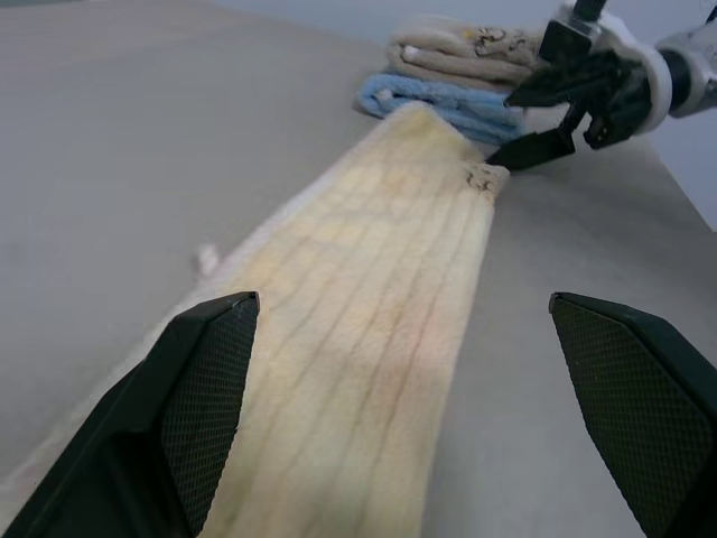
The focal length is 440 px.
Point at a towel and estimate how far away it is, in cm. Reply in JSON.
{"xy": [476, 112], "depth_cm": 41.2}
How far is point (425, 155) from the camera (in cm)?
34.0
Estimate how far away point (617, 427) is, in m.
0.08
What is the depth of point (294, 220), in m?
0.25
